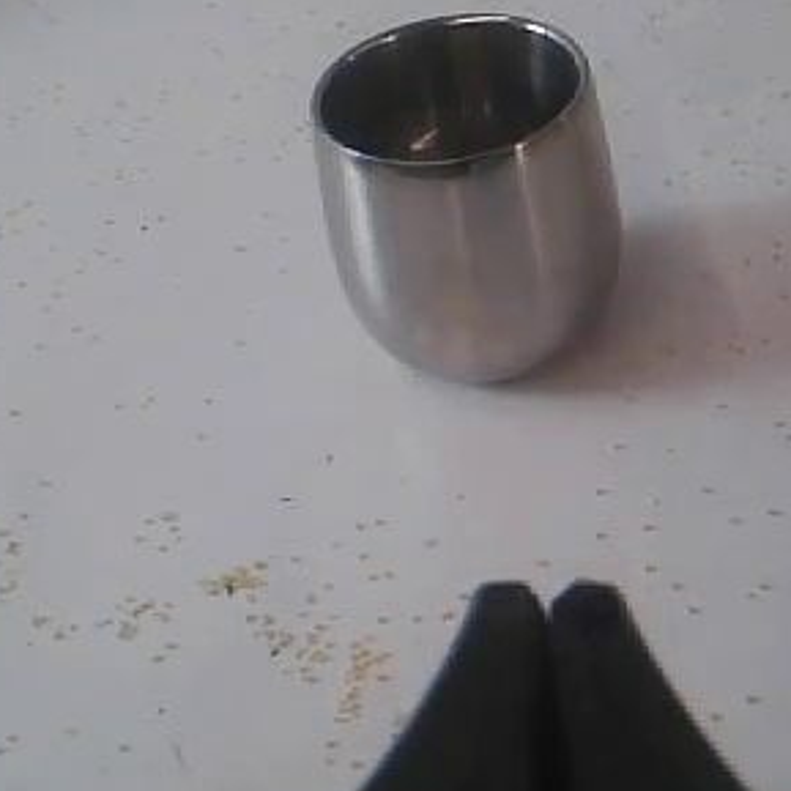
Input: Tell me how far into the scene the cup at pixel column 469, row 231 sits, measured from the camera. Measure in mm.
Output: 312 mm
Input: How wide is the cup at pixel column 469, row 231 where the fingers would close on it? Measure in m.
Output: 0.072 m
